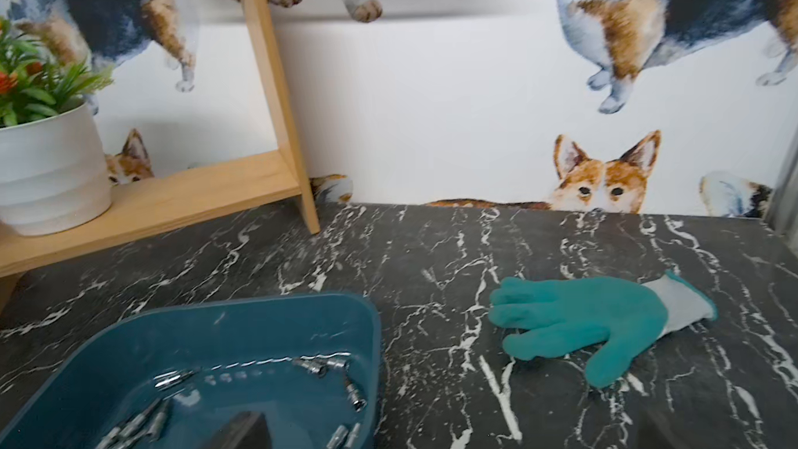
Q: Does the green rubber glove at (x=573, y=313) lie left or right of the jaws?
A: right
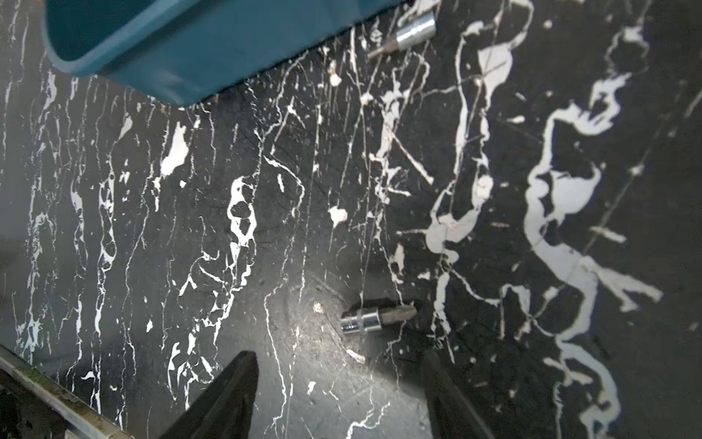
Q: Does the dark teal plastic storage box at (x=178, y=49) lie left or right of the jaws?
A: left
